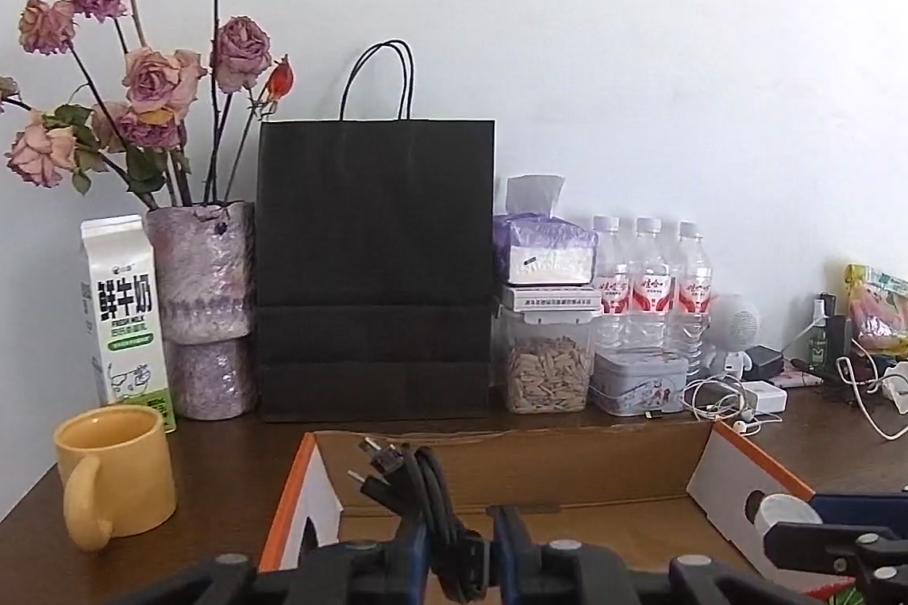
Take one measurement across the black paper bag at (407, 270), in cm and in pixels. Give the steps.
True size ≈ 25.6 cm
Opposite edges: (255, 270), (495, 270)
Size in pixels = 495 - 255 = 240 px
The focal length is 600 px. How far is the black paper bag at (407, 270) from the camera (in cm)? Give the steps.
Depth = focal length * true size / size in pixels = 600 * 25.6 / 240 = 64.0 cm
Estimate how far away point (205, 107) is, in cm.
60.7
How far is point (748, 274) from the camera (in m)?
0.799
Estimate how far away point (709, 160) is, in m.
0.742
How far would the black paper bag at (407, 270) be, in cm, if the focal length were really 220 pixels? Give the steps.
Depth = focal length * true size / size in pixels = 220 * 25.6 / 240 = 23.5 cm
